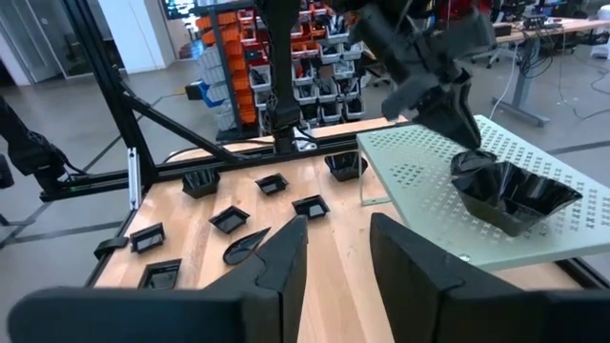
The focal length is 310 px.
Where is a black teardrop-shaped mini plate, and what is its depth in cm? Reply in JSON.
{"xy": [240, 249], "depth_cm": 53.0}
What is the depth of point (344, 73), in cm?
221.6
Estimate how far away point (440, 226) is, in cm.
32.5
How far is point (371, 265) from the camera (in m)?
0.48
